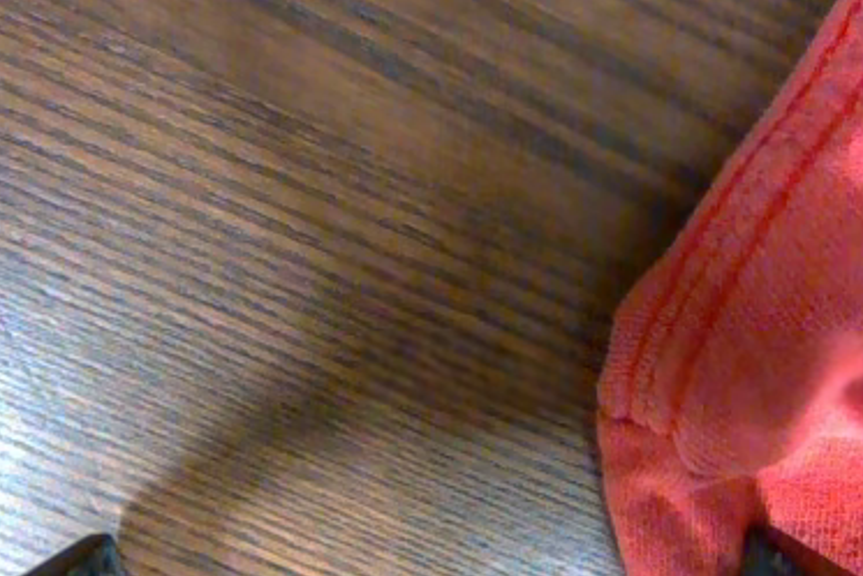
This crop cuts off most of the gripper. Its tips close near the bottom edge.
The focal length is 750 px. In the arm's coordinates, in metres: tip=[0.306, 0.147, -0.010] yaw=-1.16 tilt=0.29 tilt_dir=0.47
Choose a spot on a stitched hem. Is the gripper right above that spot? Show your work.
Stitched hem: pixel (750, 188)
Spot straight below the gripper: (429, 553)
Error right in the image ≈ 0.037 m
Error up in the image ≈ 0.048 m
Image right, in the arm's axes = (cos(yaw), sin(yaw)) = (cos(-1.16), sin(-1.16)) = (0.399, -0.917)
Image up, in the arm's axes = (-sin(yaw), cos(yaw)) = (0.917, 0.399)
Move = error right * image right + error up * image up = 0.037 * (0.399, -0.917) + 0.048 * (0.917, 0.399) = (0.059, -0.015) m
New position = tip + move = (0.306, 0.147) + (0.059, -0.015) = (0.365, 0.132) m
Distance to move = sqrt(0.059^2 + (-0.015)^2) = 0.061 m
Lined up (within 0.02 m)? 0.061 >= 0.02, so no
